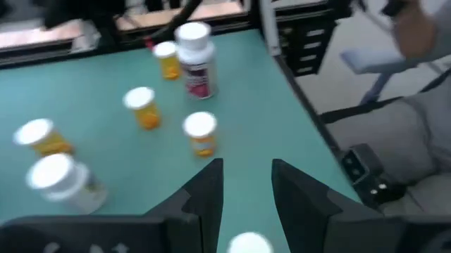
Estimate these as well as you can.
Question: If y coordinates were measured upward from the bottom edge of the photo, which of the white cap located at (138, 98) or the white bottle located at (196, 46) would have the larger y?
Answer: The white bottle.

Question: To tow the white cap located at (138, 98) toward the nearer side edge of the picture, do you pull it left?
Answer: Yes.

